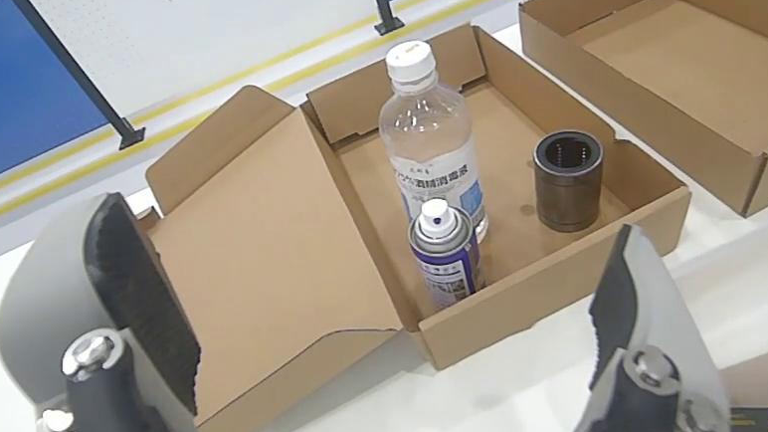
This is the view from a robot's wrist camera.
Question: To move the view from the small blue spray can at pixel (445, 253) over to the dark metal cylinder sleeve at pixel (569, 177), should the frame pan right or left?
Answer: right

Question: Placing cropped thumbnails of the small blue spray can at pixel (445, 253) and the dark metal cylinder sleeve at pixel (569, 177) side by side in their original left-to-right order, which would be at the left end, the small blue spray can at pixel (445, 253) or the dark metal cylinder sleeve at pixel (569, 177)?
Answer: the small blue spray can

Question: Were the photo printed and hung upside down on a wall, which of the white cap at pixel (411, 64) or the small blue spray can at pixel (445, 253) would be seen nearer the ceiling?
Answer: the small blue spray can

